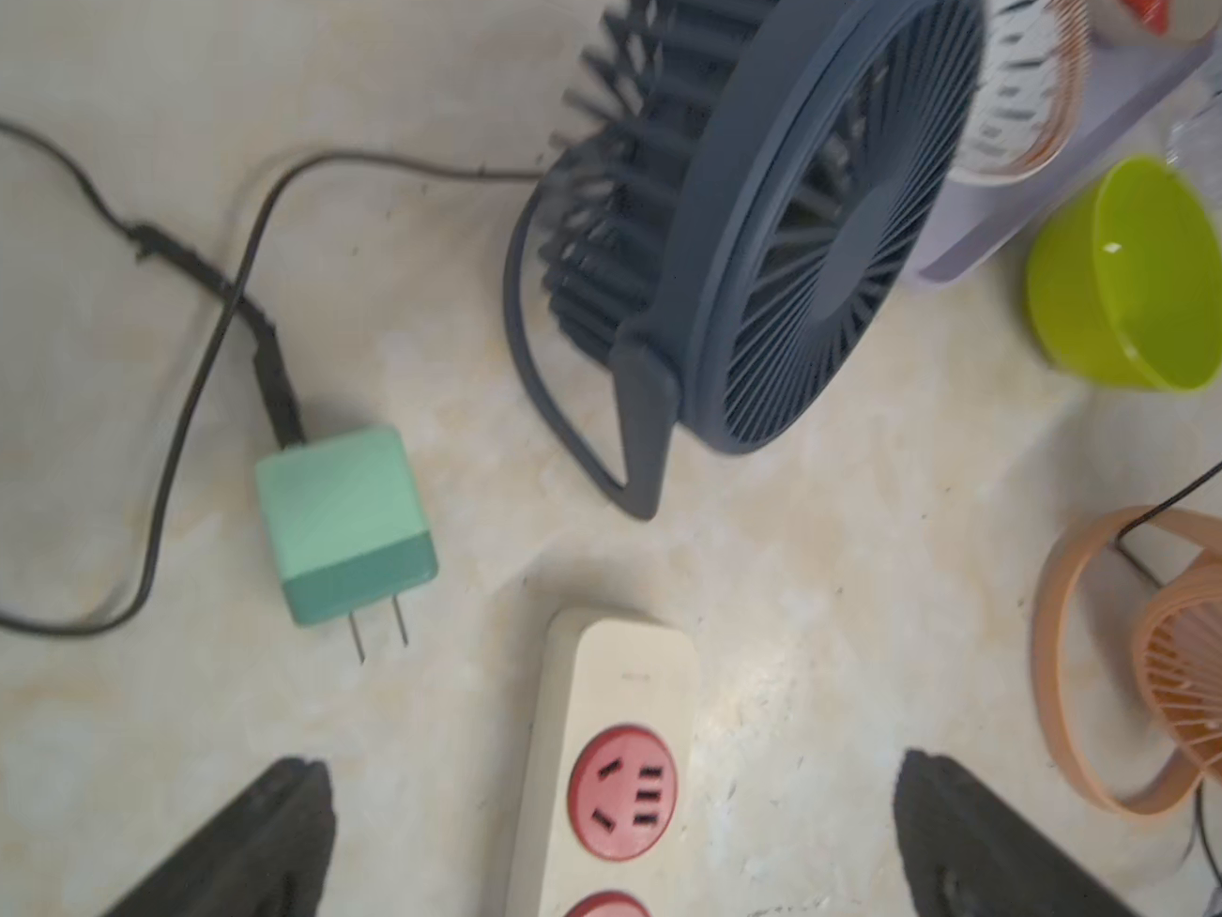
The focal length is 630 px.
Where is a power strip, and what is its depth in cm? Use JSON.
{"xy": [602, 850], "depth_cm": 19.0}
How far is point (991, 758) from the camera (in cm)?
28.8
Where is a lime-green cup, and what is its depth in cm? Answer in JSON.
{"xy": [1127, 283], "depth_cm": 34.0}
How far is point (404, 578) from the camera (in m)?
0.181
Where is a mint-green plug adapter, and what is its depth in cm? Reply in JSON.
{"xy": [339, 487], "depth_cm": 17.9}
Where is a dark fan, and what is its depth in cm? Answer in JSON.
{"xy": [745, 193], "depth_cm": 12.3}
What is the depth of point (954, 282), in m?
0.298
